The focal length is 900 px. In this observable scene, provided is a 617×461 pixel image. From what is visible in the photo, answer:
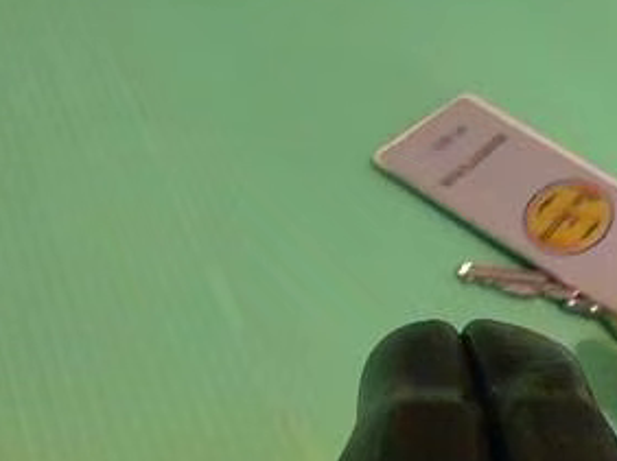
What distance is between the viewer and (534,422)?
0.228 feet

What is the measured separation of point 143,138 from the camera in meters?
0.217

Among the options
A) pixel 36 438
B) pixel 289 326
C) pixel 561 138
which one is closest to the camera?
pixel 36 438

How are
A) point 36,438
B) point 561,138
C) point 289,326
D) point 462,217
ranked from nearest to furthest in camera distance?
point 36,438 < point 289,326 < point 462,217 < point 561,138

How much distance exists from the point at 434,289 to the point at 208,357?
0.180ft

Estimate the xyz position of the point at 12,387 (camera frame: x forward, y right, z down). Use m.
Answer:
(0.167, -0.054, 0.029)

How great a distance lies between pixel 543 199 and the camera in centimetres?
22.4

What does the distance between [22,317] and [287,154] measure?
76mm

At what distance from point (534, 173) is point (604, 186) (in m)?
0.019

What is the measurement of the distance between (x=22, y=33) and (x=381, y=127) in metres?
0.093

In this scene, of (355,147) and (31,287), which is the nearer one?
(31,287)

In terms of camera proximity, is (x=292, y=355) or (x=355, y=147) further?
(x=355, y=147)

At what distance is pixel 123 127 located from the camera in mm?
218

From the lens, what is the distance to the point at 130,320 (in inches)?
7.15

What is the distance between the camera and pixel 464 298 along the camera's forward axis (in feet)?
0.661

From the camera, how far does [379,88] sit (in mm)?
246

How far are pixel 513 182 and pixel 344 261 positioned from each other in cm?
5.5

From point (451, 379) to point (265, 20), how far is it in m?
0.194

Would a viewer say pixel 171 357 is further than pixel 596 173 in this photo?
No

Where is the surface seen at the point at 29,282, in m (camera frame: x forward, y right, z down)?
(0.184, -0.056, 0.011)

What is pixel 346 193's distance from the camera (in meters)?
0.217

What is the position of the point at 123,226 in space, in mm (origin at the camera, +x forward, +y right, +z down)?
(198, -40, -1)

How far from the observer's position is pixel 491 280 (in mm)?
204
